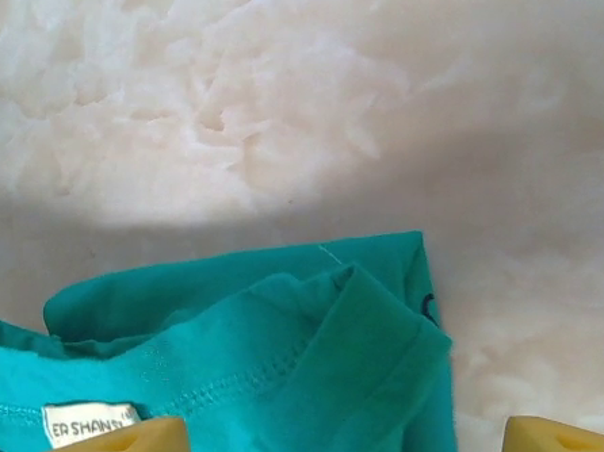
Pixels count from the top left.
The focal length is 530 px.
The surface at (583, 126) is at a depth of 16.5 cm.
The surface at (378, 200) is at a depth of 19.1 cm.
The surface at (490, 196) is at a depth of 17.4 cm.
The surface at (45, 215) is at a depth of 26.2 cm.
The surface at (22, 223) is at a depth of 26.8 cm.
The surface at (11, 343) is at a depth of 16.9 cm.
